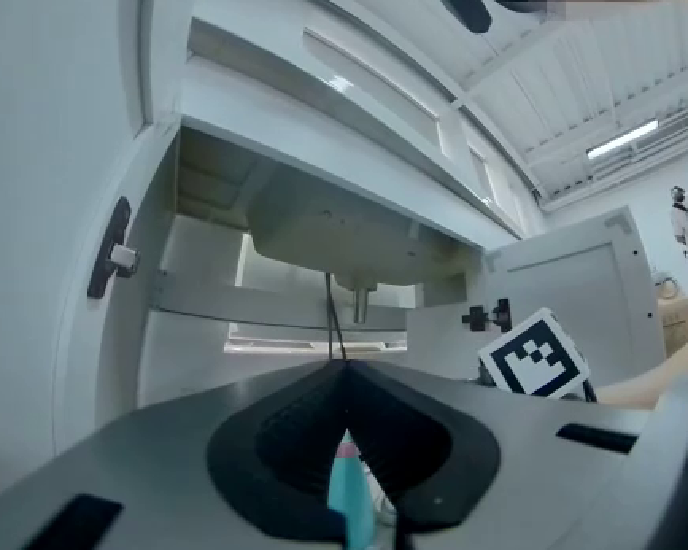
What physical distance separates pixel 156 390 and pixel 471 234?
745 millimetres

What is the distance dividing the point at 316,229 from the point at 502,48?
2.670m

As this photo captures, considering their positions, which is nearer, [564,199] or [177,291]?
[177,291]

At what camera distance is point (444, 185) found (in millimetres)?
390

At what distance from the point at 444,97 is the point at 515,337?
260.2 cm

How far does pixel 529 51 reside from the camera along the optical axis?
1195mm

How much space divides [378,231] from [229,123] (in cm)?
27.4

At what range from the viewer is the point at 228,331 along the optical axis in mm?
573

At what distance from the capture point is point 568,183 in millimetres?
2997

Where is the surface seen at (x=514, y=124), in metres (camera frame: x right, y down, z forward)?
(2.089, -1.777, 2.178)

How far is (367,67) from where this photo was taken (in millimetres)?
1495

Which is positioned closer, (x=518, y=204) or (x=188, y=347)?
(x=188, y=347)

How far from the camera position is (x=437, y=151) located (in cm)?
35.9

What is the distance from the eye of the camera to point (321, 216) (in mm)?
338

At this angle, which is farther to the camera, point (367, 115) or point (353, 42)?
point (353, 42)

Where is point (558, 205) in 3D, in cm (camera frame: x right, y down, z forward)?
(361.7, -105.4, 308.0)

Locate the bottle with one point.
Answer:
[348,493]

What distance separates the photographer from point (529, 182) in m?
3.004
